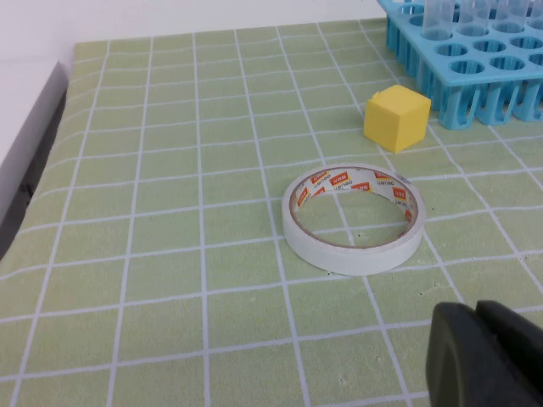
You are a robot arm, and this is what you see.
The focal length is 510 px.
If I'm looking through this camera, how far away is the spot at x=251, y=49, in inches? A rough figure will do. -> around 25 in
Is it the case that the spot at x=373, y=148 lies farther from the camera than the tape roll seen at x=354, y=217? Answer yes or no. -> yes
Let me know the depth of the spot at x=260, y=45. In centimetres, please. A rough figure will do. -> around 64 cm
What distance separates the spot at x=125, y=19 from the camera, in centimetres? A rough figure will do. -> around 65 cm
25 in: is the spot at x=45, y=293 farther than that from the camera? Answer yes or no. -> no
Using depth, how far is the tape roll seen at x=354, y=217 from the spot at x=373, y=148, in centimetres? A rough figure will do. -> around 10 cm
